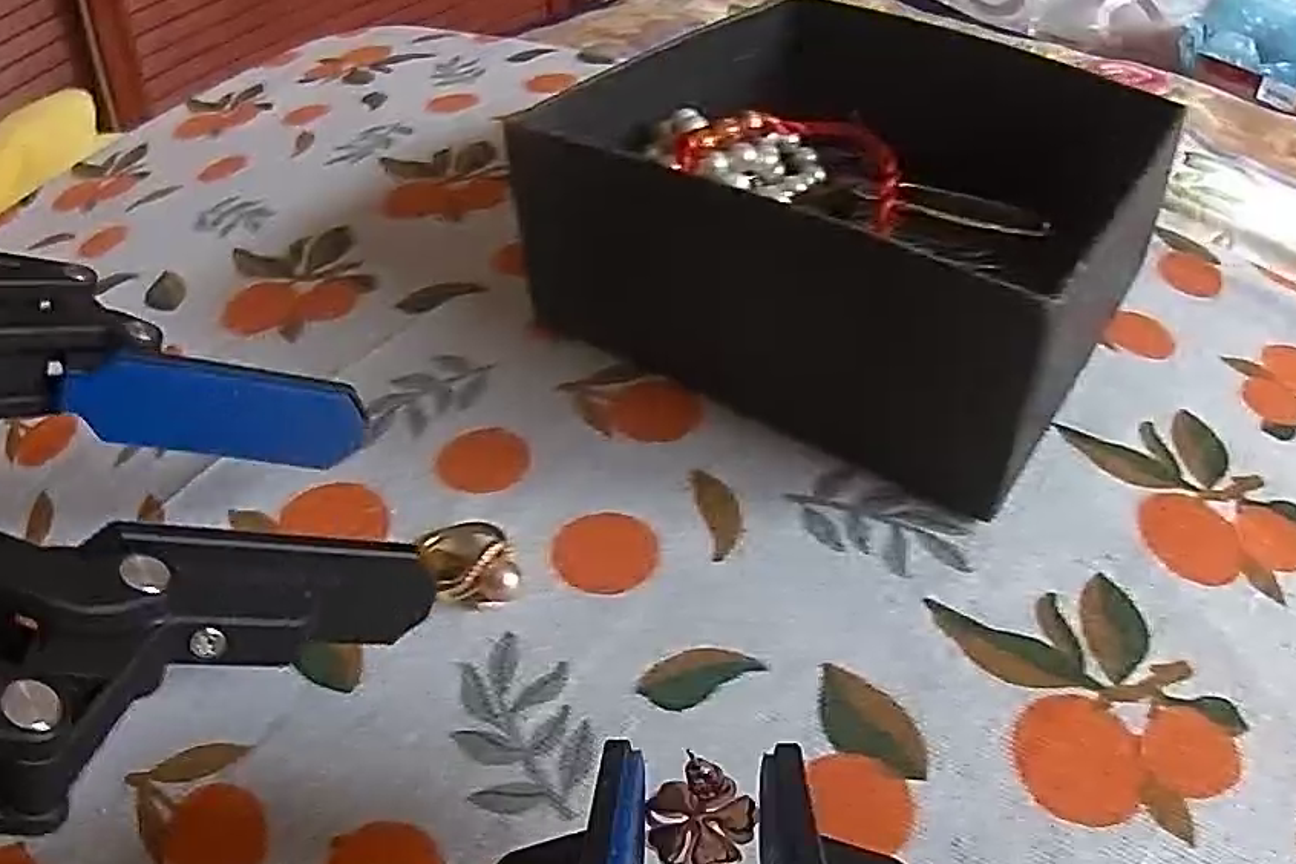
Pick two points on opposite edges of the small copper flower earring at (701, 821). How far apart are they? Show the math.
True size: about 1.5 cm
Opposite edges: (661, 860), (737, 788)
Size in the image = sqrt((737 - 661)^2 + (860 - 788)^2) = 105 px
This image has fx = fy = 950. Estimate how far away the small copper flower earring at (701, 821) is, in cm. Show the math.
Distance from the camera = focal length * true size / size in the image = 950 * 1.5 / 105 = 13.6 cm
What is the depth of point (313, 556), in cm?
12.9
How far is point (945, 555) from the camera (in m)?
0.185
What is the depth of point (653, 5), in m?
1.138
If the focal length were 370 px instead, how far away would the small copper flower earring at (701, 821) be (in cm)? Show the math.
Distance from the camera = focal length * true size / size in the image = 370 * 1.5 / 105 = 5.3 cm
